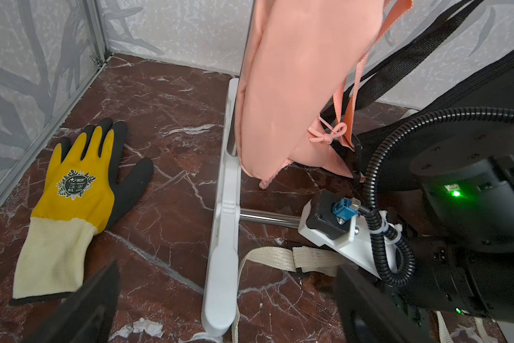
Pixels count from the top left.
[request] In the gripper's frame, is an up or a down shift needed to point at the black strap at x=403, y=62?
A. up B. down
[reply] A. up
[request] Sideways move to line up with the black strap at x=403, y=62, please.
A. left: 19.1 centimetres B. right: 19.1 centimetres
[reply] B. right: 19.1 centimetres
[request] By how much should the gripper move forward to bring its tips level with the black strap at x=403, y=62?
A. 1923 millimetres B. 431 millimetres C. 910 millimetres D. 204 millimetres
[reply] D. 204 millimetres
